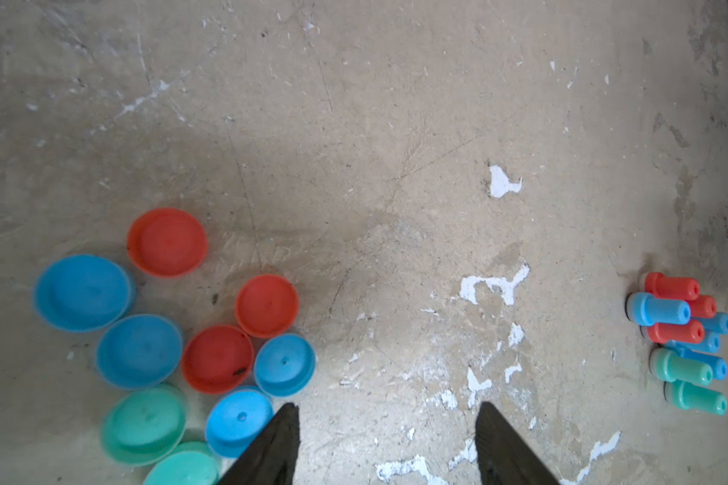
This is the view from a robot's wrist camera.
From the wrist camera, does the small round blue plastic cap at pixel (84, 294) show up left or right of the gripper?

left

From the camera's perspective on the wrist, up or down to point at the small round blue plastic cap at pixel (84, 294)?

up

